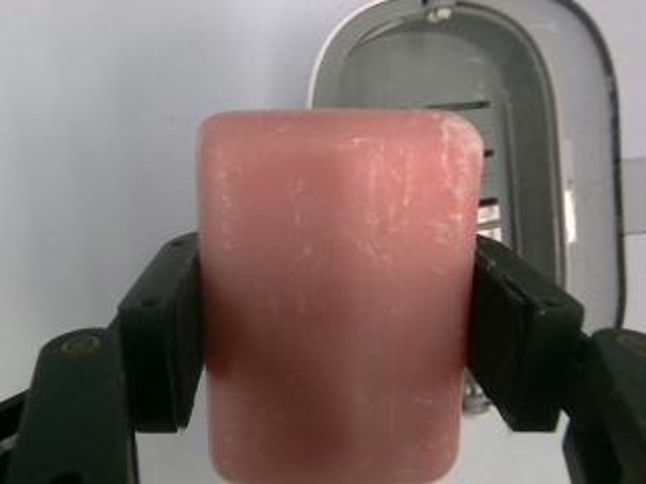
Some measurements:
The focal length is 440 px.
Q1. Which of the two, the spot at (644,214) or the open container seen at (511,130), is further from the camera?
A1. The spot at (644,214) sits farther back.

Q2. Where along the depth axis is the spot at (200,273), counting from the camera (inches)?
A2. About 3.3 inches.

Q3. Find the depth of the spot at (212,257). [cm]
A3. The spot at (212,257) sits about 8.1 centimetres away.

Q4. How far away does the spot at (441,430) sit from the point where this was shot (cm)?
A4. I'd say 8.7 centimetres.

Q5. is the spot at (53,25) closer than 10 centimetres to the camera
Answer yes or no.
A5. No

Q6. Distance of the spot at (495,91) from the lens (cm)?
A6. Roughly 15.1 centimetres from the viewpoint.

